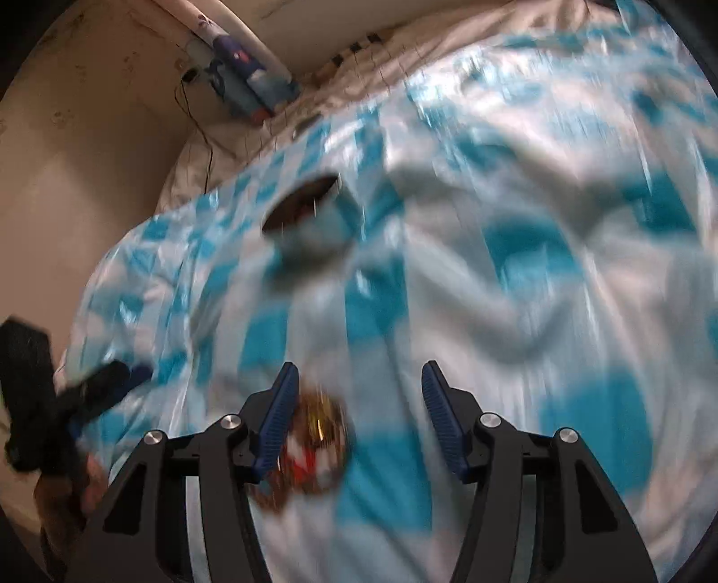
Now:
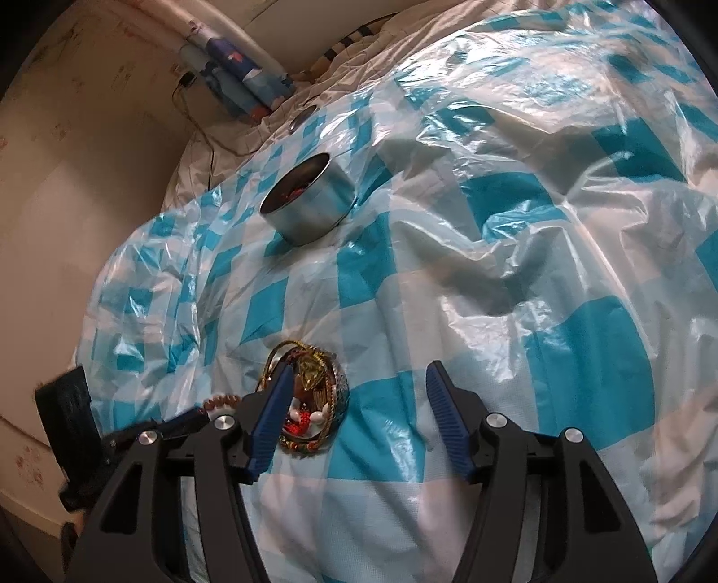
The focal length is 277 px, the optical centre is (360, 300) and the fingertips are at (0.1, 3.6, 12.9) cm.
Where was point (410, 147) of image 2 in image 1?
[425, 175]
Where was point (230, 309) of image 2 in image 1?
[226, 330]
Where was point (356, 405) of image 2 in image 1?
[364, 454]
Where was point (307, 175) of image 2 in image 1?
[312, 194]
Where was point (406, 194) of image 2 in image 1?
[420, 227]
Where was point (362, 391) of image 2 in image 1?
[370, 440]
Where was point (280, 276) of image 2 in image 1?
[281, 301]
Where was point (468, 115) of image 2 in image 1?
[488, 147]
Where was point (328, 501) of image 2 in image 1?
[336, 544]
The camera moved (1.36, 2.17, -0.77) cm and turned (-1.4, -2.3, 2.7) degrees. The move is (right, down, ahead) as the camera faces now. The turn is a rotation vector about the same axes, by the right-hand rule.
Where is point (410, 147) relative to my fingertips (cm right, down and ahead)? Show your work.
Same point in image 1: (425, 175)
Lens distortion: significant, but it mostly cancels in the depth
With the camera's turn undone = (425, 175) rotated by (1.4, 2.3, -2.7) degrees = (431, 162)
Disparity in x = 431 - 410 = 21 px
Pixels from centre = 431 - 360 = 71 px
Depth = (focal length * move right - pixels from centre * move ahead) / disparity = (277 * 1.36 - 71 * (-0.77)) / 21 = (376.72 - (-54.67)) / 21 = 431.39 / 21 = 20.5 cm
Right of the camera ~ 4.2 cm
Down from the camera ~ -12.9 cm
Offset = (right, down, depth) - fingertips = (4.2, -12.9, 20.5) - (0.1, 3.6, 12.9) = (4.1, -16.5, 7.6) cm
Between the fingers? no
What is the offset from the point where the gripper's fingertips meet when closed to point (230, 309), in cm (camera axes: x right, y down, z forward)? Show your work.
Same point in image 1: (226, 330)
Lens distortion: too large to triangulate
Depth ~ 27.7 cm
Right of the camera ~ -14.1 cm
Down from the camera ~ 1.0 cm
Offset = (right, down, depth) - fingertips = (-14.1, 1.0, 27.7) - (0.1, 3.6, 12.9) = (-14.2, -2.6, 14.8) cm
Between the fingers? no
